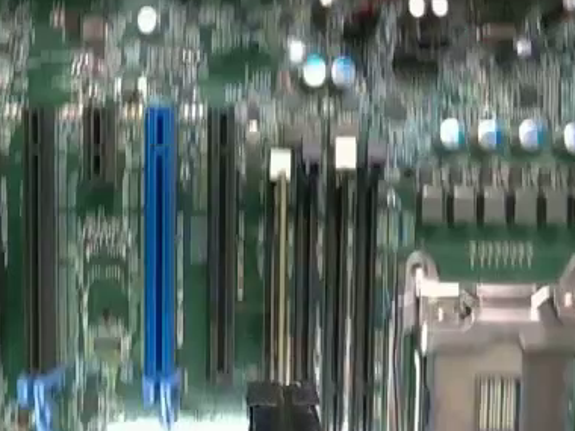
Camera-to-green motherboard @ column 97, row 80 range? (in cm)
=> 20.0 cm or so.
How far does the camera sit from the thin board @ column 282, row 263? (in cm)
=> It's 20.4 cm away.
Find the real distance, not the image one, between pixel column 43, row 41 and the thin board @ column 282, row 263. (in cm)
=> Looks like 11.2 cm.
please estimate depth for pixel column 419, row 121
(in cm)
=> I'd say 20.8 cm.
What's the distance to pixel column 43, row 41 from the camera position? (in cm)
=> 19.8 cm from the camera.
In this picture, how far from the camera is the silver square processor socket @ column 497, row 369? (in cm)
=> Approximately 20.9 cm.
